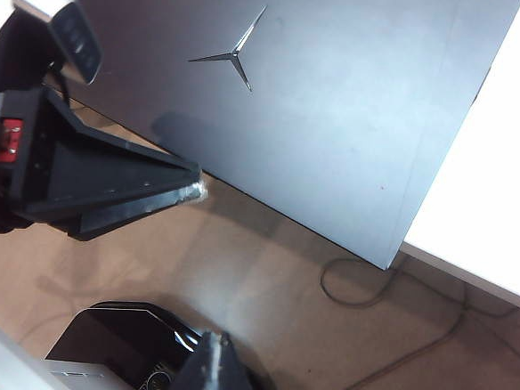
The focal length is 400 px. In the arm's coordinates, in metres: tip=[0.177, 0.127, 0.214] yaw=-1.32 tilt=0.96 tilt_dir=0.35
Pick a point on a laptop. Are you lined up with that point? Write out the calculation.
Laptop: pixel (319, 85)
Where the gripper would land if lowered vertically: (305, 346)
Offset right in the image ≈ 0.033 m
Offset up in the image ≈ 0.187 m
Image right, in the arm's axes = (cos(yaw), sin(yaw)) = (cos(-1.32), sin(-1.32)) = (0.248, -0.969)
Image up, in the arm's axes = (-sin(yaw), cos(yaw)) = (0.969, 0.248)
Move = offset right · image right + offset up · image up = 0.033 · (0.248, -0.969) + 0.187 · (0.969, 0.248) = (0.189, 0.014) m
New position = tip + move = (0.177, 0.127) + (0.189, 0.014) = (0.366, 0.141) m
Distance to move = √(0.189² + 0.014²) = 0.190 m
Lined up (within 0.02 m)? 0.190 ≥ 0.02, so no
